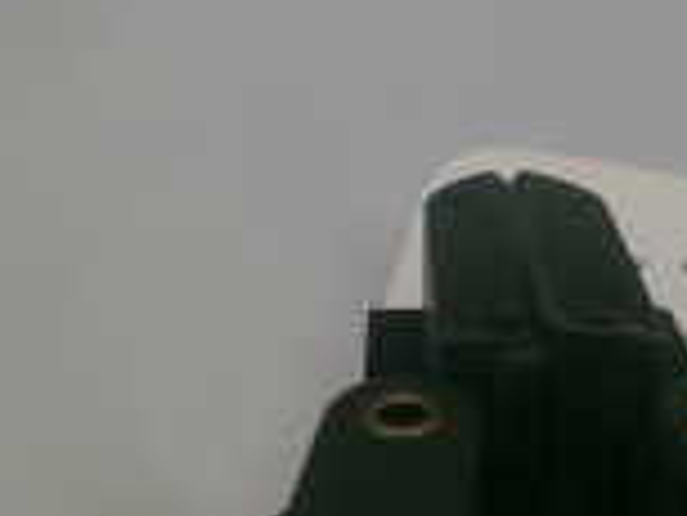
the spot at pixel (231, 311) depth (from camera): 21.0cm
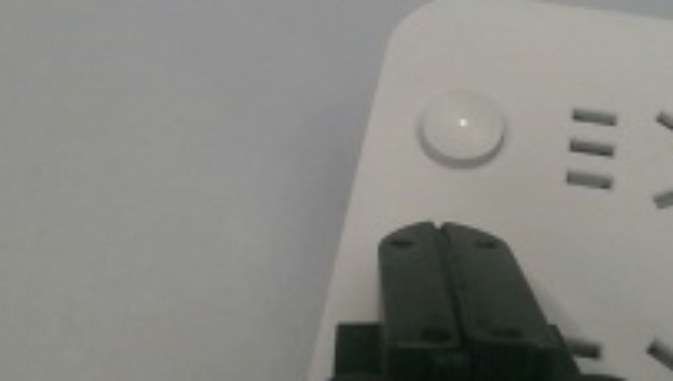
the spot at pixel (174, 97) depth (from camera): 17.3cm
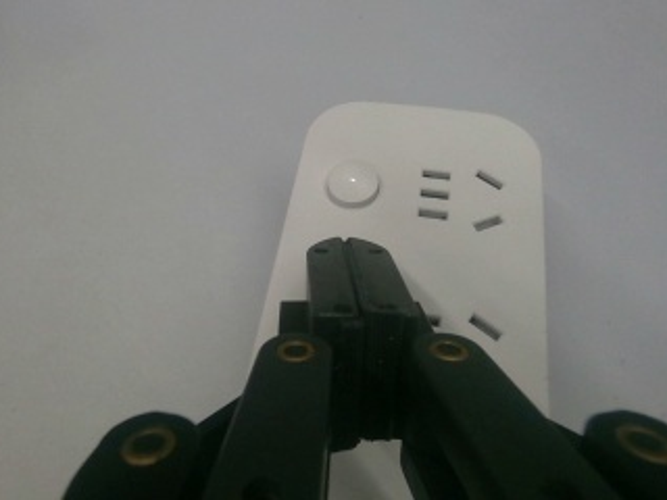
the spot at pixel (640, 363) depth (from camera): 14.2cm
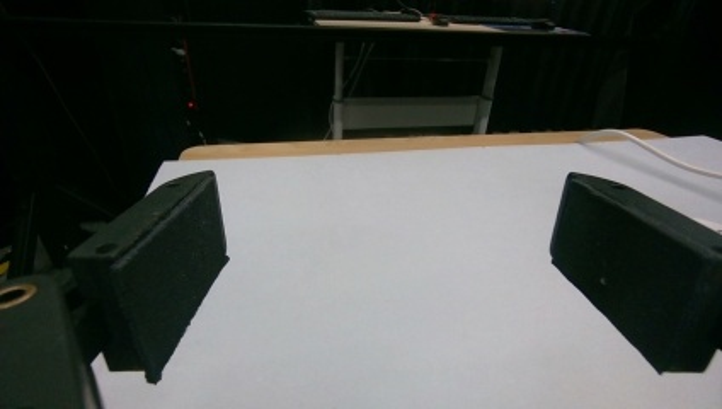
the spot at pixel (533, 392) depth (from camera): 19.9cm
